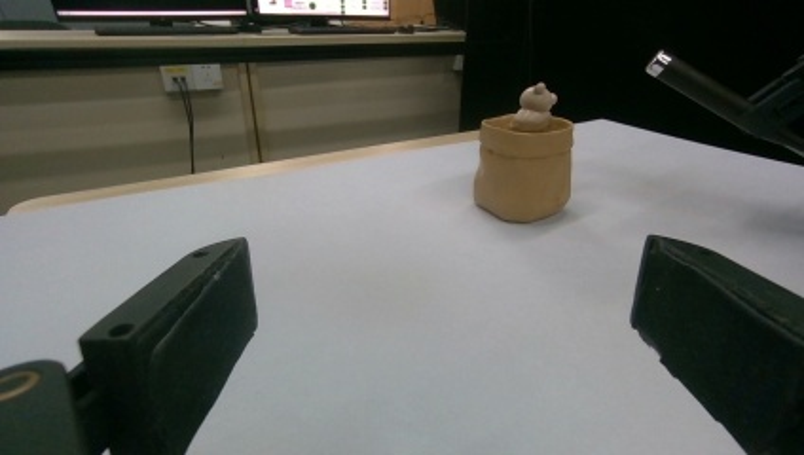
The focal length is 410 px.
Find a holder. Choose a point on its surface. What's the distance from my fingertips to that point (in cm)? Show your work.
Where the fingertips would meet: at (437, 255), depth ≈ 11.4 cm
Holder: at (524, 169), depth ≈ 32.4 cm
Ahead = object depth - fingertip depth = 32.4 - 11.4 = 21.0 cm
Right of the fingertips ≈ 8.6 cm
Down from the fingertips ≈ -5.4 cm
Distance = √(ahead² + right² + down²) = √(21.0² + 8.6² + (-5.4)²) = 23.3 cm
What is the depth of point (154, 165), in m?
1.331
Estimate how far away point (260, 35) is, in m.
1.336
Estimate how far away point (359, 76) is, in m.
1.525
